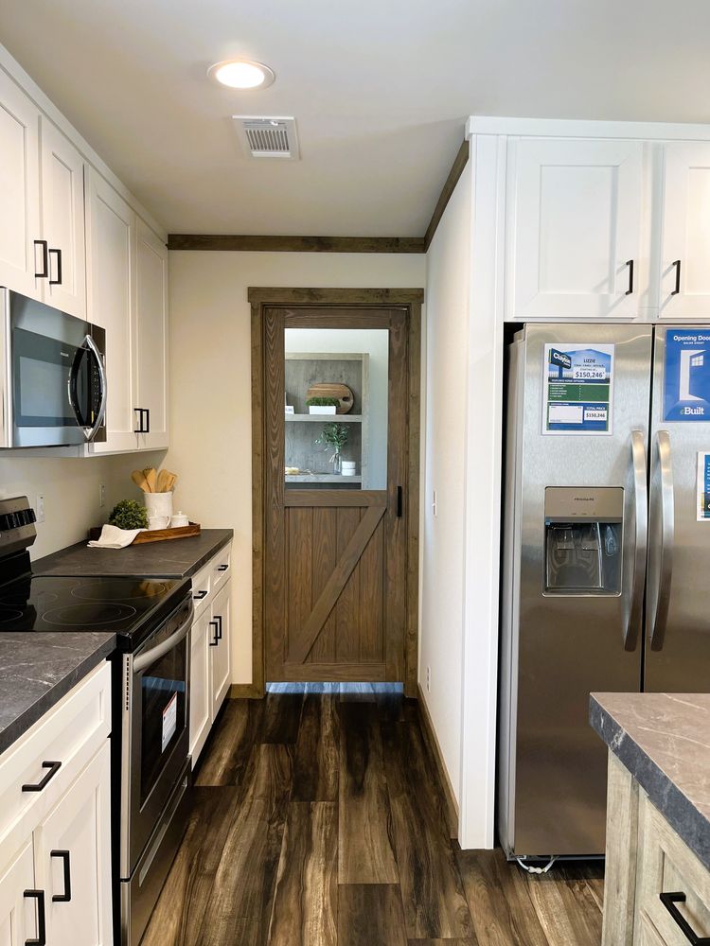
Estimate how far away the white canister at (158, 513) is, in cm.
324.0
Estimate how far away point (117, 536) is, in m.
2.97
